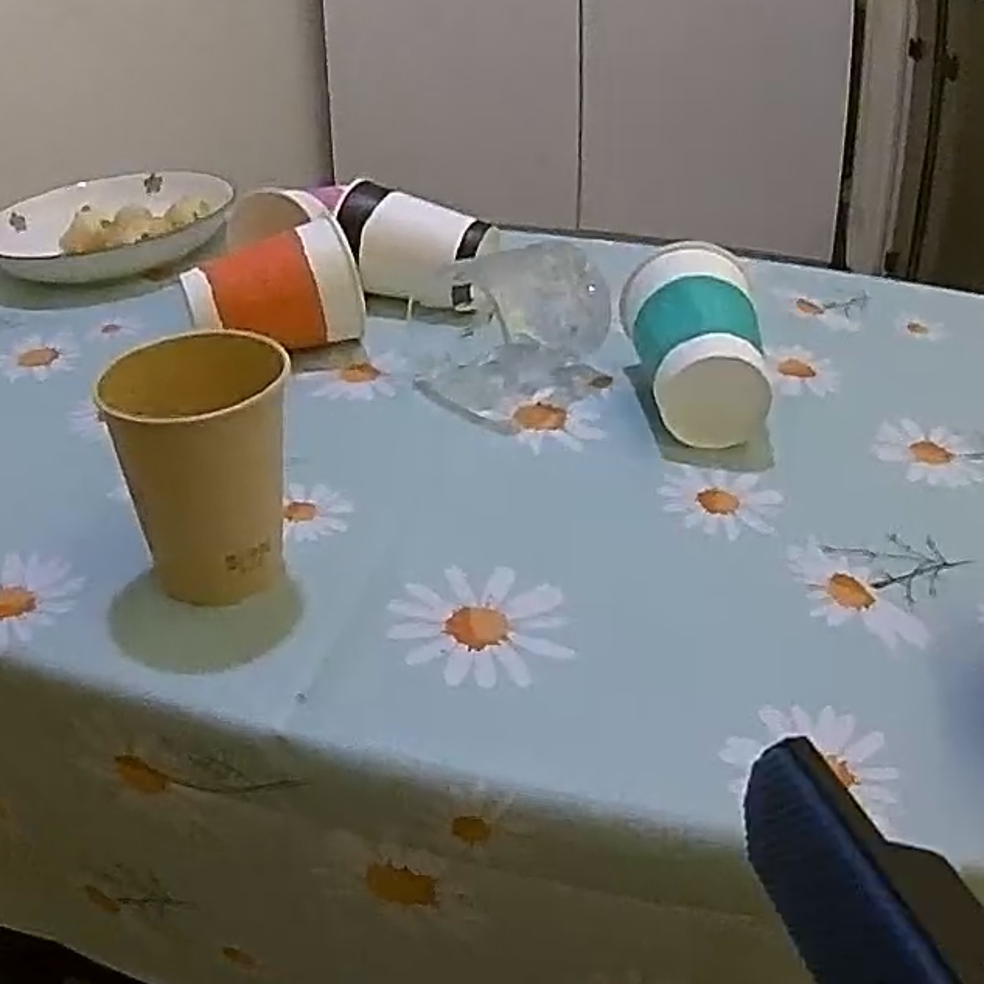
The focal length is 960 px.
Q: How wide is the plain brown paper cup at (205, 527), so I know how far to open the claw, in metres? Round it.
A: 0.06 m.
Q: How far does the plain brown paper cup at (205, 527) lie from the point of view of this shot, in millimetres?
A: 342 mm.
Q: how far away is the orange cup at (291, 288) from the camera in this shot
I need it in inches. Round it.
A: 20 in.
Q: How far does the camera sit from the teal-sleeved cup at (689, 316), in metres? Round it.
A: 0.43 m.
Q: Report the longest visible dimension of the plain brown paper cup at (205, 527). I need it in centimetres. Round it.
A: 10 cm.
